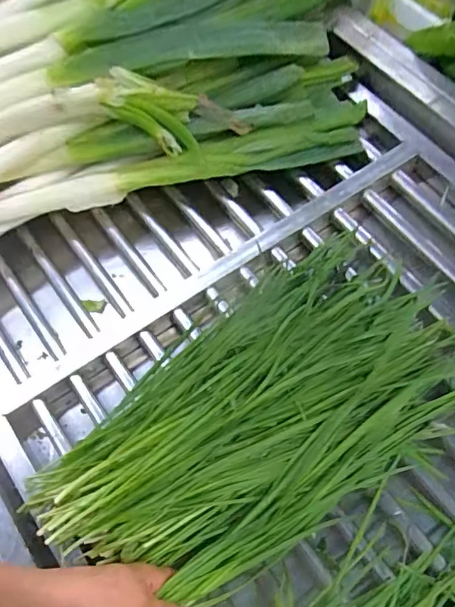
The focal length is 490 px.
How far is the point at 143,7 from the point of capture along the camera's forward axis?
77.9 cm

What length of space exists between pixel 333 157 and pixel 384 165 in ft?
0.216

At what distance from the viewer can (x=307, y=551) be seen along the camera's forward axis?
1.325 feet

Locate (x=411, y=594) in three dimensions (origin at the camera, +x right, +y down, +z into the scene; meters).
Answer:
(0.164, 0.257, 0.363)

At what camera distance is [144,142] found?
71.5 cm

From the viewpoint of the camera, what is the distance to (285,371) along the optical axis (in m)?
0.477

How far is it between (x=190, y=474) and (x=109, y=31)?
1.884 ft

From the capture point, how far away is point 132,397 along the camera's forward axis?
502 mm

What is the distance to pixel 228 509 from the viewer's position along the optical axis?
413 millimetres

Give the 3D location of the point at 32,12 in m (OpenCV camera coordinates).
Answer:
(-0.237, -0.323, 0.799)

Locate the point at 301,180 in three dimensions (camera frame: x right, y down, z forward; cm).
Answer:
(9.9, -12.9, 70.3)

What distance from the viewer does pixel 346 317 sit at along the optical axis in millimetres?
540

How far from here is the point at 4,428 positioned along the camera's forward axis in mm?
553

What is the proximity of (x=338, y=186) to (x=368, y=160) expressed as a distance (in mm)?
63

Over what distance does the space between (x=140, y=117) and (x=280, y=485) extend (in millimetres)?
479

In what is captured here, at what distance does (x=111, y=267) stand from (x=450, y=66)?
0.521 m

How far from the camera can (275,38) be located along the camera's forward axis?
752 mm
